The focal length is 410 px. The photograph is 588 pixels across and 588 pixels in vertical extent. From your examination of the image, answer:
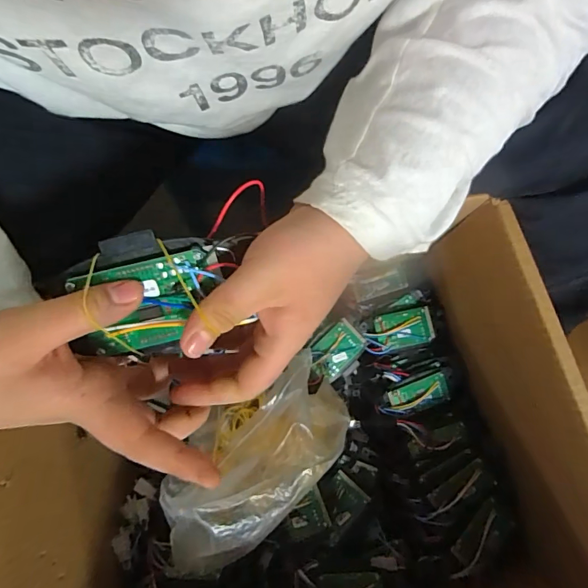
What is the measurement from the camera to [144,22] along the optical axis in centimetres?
18.6

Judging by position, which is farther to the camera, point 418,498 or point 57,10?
point 418,498

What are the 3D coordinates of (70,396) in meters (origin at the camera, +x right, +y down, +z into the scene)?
(-0.104, 0.046, 0.210)

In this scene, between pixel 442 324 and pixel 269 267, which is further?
pixel 442 324

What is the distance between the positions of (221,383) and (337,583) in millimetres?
397

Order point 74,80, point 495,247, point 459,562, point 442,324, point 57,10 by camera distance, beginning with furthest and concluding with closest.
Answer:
point 442,324 → point 459,562 → point 495,247 → point 74,80 → point 57,10

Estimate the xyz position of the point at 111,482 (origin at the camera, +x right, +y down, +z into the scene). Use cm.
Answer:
(-23.5, 24.0, 59.4)

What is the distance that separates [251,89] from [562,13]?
189mm

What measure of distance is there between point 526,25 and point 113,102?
0.806 feet

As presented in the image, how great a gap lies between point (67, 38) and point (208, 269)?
129 mm

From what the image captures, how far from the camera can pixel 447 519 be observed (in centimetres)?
52.6

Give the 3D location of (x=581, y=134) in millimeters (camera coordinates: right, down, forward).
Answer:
(189, -105, 246)

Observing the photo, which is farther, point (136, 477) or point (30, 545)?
point (136, 477)

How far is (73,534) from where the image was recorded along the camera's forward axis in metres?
0.507

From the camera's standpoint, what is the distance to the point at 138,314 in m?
0.234

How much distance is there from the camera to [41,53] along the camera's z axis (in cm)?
20.1

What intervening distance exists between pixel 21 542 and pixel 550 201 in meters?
0.554

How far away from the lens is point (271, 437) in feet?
1.519

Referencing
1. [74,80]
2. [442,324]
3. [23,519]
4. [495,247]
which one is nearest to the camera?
[74,80]

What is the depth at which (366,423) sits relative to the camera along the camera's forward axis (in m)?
0.604

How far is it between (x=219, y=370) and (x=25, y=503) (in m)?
0.326

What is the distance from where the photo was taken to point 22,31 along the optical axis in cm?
18.7

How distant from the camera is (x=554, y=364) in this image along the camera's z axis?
0.313 m
